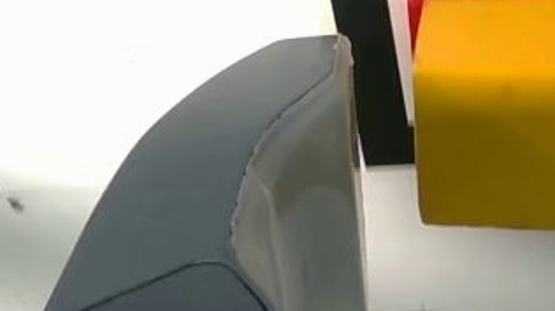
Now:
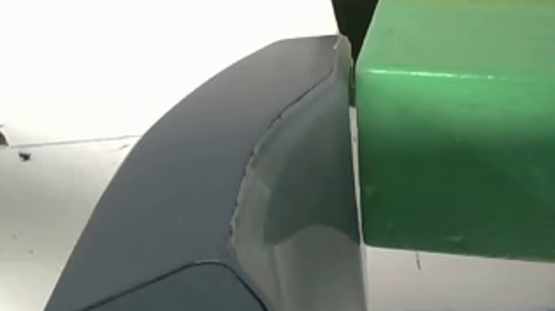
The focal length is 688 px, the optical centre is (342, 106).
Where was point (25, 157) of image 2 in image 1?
[16, 205]
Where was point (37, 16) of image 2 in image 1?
[31, 63]
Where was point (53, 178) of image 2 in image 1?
[45, 227]
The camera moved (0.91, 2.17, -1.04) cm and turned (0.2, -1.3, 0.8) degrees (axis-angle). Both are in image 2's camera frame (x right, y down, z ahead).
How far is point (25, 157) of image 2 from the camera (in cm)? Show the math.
In image 1: (16, 205)
Lens distortion: small
Corrected for the turn = (16, 205) rotated by (-0.2, 1.3, -0.8) degrees = (36, 211)
Parallax in y = 211 - 157 = 54 px
Pixels from centre = 211 - 106 = 105 px
Depth = (focal length * move down - pixels from centre * move ahead) / parallax = (688 * 2.17 - 105 * (-1.04)) / 54 = (1492.96 - (-109.2)) / 54 = 1602.16 / 54 = 29.7 cm
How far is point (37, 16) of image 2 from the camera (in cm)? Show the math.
In image 1: (31, 63)
Lens distortion: small
Corrected for the turn = (31, 63) rotated by (-0.2, 1.3, -0.8) degrees = (49, 70)
Parallax in y = 70 - 16 = 54 px
Pixels from centre = 70 - 106 = -36 px
Depth = (focal length * move down - pixels from centre * move ahead) / parallax = (688 * 2.17 - (-36) * (-1.04)) / 54 = (1492.96 - 37.44) / 54 = 1455.52 / 54 = 27.0 cm
